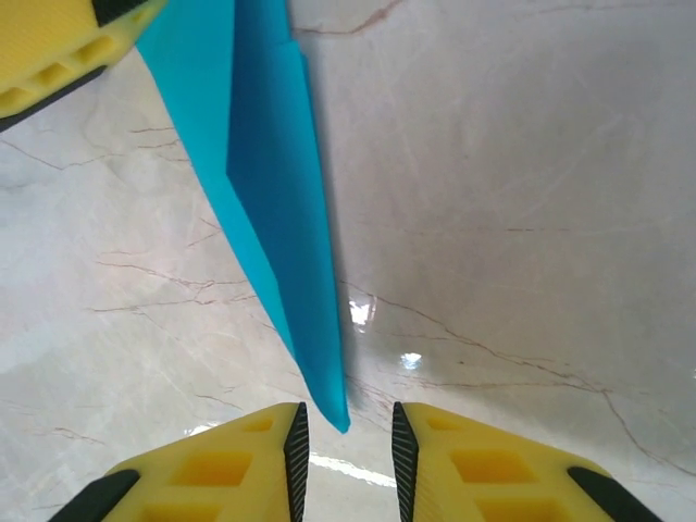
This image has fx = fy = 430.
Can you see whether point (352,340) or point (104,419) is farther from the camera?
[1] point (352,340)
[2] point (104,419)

2

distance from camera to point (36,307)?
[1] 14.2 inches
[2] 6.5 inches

2

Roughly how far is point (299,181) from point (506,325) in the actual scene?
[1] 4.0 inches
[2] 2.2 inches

2

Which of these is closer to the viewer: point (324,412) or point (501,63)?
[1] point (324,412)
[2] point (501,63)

2

